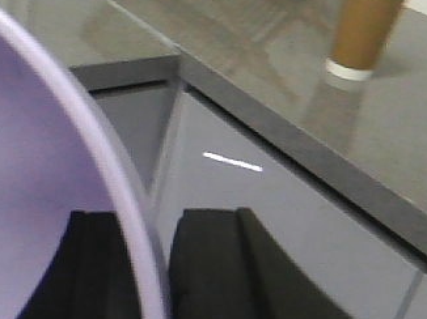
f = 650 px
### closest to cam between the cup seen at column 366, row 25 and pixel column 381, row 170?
Pixel column 381, row 170 sits closer.

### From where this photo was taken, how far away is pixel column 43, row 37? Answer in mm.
Looks like 835 millimeters.

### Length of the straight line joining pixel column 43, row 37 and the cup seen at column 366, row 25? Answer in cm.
It comes to 42.2 centimeters.

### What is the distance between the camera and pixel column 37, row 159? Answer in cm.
That's 13.8 centimeters.

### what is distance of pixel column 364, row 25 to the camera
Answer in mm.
I'd say 850 millimeters.

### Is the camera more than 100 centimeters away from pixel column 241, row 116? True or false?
False

